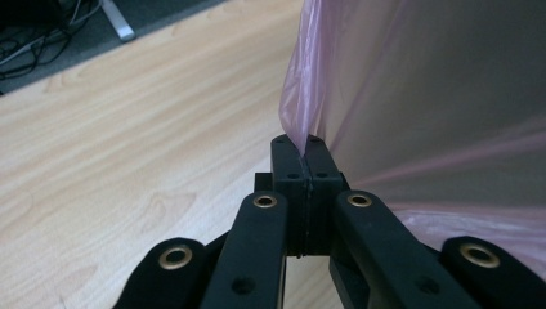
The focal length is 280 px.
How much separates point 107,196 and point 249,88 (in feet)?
0.420

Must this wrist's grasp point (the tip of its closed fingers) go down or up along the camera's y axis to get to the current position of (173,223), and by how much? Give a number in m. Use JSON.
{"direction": "down", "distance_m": 0.034}

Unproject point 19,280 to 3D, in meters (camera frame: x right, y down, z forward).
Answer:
(-0.139, 0.069, 0.153)

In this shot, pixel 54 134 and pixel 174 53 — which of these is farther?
pixel 174 53

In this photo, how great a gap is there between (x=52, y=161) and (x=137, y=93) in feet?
0.257

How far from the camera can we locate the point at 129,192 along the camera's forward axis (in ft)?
0.590

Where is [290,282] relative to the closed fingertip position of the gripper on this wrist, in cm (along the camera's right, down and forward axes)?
(0.0, 6.0, 3.4)

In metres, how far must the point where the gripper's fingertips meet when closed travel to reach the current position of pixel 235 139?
0.095

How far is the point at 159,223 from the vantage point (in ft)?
0.550

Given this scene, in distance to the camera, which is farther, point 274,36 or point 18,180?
point 274,36

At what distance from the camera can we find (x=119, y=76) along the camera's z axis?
241 mm

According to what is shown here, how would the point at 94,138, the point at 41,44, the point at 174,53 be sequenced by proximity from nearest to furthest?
the point at 94,138 < the point at 174,53 < the point at 41,44

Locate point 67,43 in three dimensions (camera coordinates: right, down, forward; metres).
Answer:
(-1.003, -0.545, 1.352)

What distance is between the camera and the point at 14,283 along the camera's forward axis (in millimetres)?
152

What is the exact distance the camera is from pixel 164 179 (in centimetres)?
18.4

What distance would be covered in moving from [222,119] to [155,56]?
0.104 meters

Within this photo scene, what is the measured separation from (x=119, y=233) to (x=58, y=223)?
0.134 ft

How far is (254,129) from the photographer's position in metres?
0.204

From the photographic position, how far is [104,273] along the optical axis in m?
0.153

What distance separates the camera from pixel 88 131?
0.208 meters

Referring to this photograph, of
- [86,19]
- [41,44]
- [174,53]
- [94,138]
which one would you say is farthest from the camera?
[86,19]

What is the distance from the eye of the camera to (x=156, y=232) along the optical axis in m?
0.165

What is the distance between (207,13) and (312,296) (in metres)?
0.279

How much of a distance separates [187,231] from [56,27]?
1.543m

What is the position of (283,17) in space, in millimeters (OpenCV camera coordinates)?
(11, -139, 283)

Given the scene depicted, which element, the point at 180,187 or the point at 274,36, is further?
the point at 274,36
